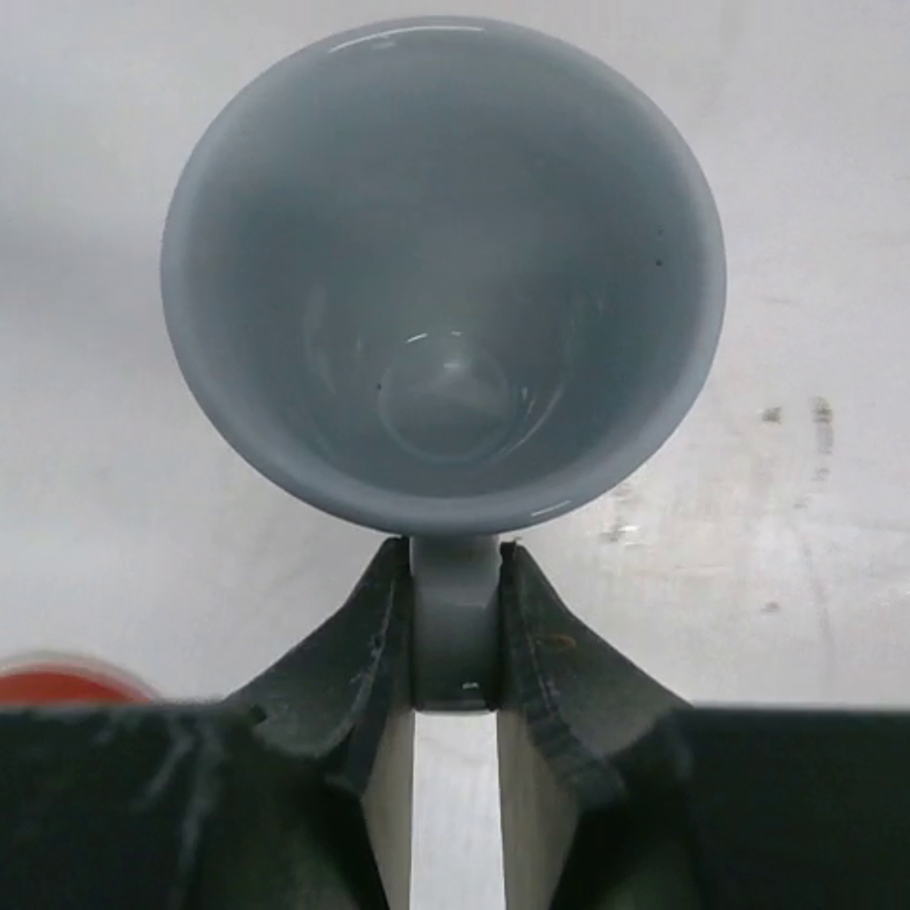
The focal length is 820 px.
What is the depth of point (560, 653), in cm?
9.3
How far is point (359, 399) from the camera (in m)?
0.165
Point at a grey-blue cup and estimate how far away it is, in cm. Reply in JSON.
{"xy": [440, 260], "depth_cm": 16.1}
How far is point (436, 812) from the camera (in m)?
0.266
